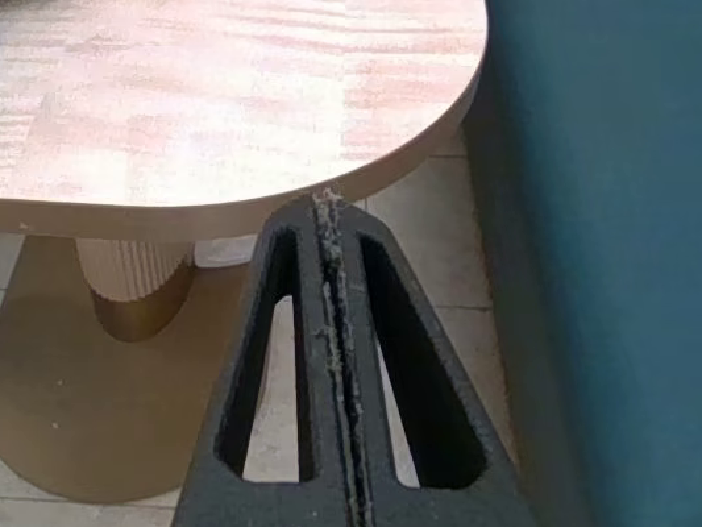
Seen from the camera, of the surface at <593, 482> and the surface at <449, 103> the further one is the surface at <593, 482>.
The Euclidean distance from the surface at <177, 382> to the surface at <593, 482> measures 577 mm.
Looking at the surface at <137, 42> and the surface at <128, 224>, the one further back is the surface at <137, 42>.
From the camera's viewpoint, the farther of the surface at <177, 382> and the surface at <468, 36> is the surface at <177, 382>.
The camera is separated from the surface at <150, 106> by 339 mm.
The segment joining the surface at <468, 36> and the surface at <150, 106> has a length of 137 mm.
The 3D distance between the surface at <128, 224> and the surface at <449, 103> comes to 134 mm.
